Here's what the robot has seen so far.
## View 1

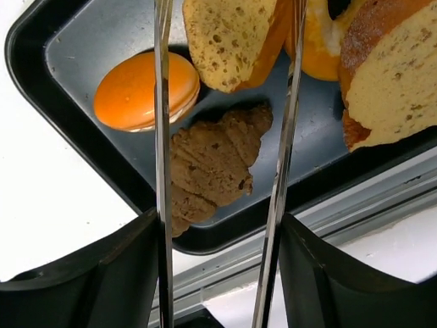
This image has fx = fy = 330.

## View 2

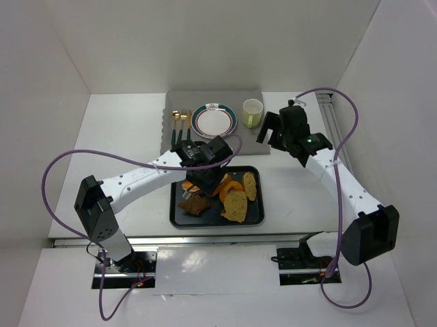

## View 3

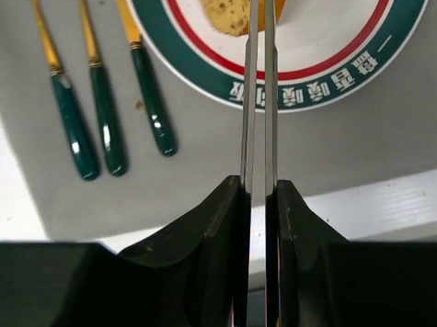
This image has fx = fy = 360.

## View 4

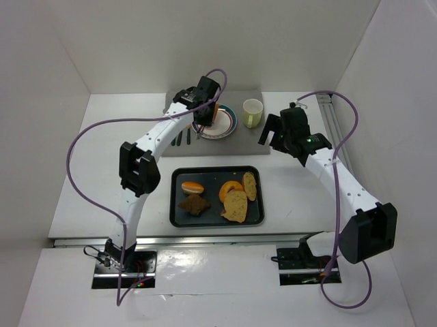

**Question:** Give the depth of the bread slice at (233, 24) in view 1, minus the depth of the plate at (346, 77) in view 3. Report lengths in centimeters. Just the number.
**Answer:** -4.3

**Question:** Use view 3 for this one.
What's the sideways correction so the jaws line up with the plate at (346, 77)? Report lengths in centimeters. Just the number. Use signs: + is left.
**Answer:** -5.5

